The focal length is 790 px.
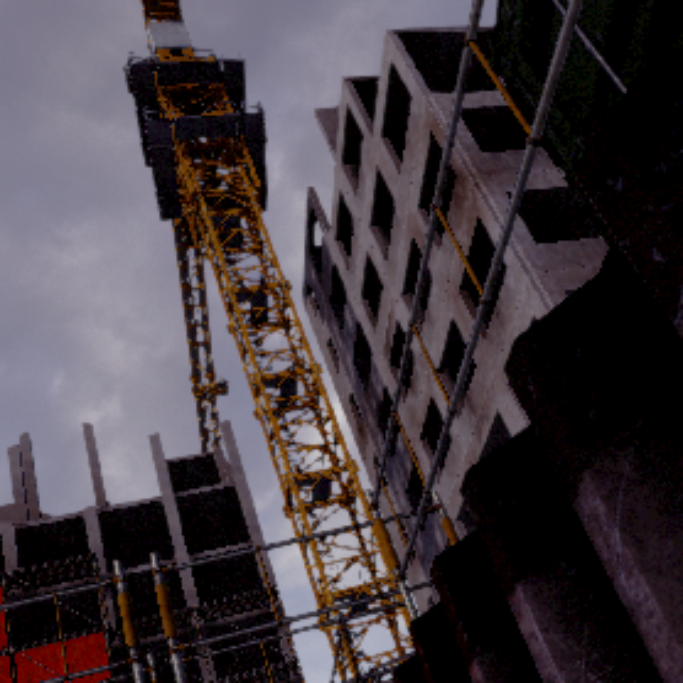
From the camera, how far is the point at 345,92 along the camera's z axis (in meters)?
34.4

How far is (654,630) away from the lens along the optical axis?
129cm

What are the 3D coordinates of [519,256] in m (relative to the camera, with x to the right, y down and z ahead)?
(4.89, -2.20, 21.80)

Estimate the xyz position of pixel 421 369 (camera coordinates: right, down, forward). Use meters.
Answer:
(3.12, 1.15, 30.25)

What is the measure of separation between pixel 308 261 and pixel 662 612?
44.4 meters

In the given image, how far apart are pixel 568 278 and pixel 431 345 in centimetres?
841

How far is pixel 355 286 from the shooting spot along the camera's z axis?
37.3 meters

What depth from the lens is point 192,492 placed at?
4375 cm

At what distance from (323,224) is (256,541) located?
1662 cm

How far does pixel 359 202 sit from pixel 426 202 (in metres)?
6.13

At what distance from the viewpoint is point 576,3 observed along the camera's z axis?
209 cm

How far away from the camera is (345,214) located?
39082 millimetres

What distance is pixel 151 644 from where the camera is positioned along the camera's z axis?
37.8 m

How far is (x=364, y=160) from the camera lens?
109 feet

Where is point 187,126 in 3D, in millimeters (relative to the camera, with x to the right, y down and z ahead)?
(-7040, -9782, 41401)

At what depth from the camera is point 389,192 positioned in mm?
33552
